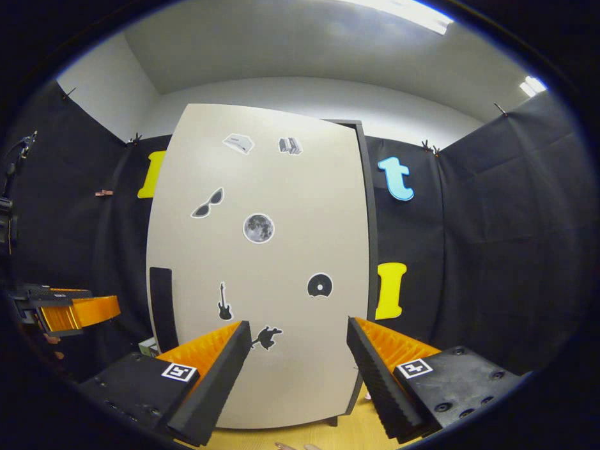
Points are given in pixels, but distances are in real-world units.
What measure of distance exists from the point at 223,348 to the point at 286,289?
0.656 feet

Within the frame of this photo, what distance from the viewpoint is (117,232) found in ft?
2.45

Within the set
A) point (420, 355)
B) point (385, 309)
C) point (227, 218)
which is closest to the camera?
point (420, 355)

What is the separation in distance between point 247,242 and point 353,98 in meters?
1.36

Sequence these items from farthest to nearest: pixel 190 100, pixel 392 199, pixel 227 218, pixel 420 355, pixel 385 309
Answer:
pixel 190 100, pixel 392 199, pixel 385 309, pixel 227 218, pixel 420 355

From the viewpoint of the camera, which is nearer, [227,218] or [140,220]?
[227,218]

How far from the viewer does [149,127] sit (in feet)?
3.20

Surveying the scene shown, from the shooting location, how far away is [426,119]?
1102mm

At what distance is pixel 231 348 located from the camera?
0.10 meters

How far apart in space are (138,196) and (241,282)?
94.7 centimetres

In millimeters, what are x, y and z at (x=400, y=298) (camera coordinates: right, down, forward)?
(453, 372, 784)

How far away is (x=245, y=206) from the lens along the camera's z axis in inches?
12.12

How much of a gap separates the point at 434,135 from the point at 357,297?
1.41 meters

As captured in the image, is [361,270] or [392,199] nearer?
[361,270]

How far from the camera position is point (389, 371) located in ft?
0.22

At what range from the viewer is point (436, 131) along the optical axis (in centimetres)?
107.2

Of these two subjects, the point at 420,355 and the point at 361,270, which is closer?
the point at 420,355

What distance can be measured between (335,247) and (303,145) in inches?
8.60

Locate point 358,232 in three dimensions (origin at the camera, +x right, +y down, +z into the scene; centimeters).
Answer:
(9.8, 1.4, 33.1)

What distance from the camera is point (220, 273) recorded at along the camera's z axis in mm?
278

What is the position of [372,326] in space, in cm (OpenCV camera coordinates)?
(5.1, 8.0, 12.0)

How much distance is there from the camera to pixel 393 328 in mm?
751

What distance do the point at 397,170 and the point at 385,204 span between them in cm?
23.5
